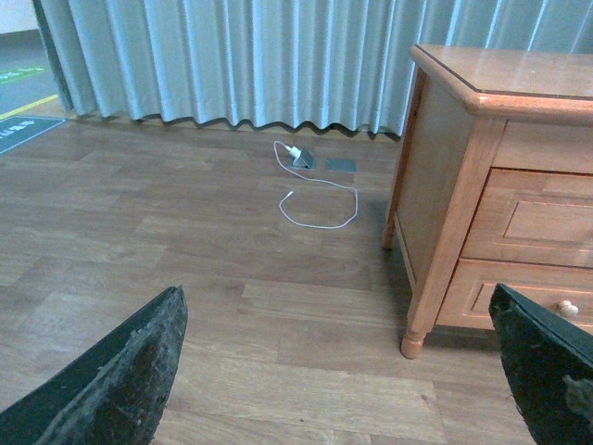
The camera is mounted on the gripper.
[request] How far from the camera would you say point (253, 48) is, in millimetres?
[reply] 1531 mm
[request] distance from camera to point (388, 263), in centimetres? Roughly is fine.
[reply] 97 cm
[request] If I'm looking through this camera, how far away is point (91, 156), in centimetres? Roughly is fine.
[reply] 146 cm
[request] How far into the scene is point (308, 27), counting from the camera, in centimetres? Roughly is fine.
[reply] 150 cm
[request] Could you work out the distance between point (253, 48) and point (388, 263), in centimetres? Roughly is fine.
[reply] 109 cm
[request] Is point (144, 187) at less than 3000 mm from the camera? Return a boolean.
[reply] True
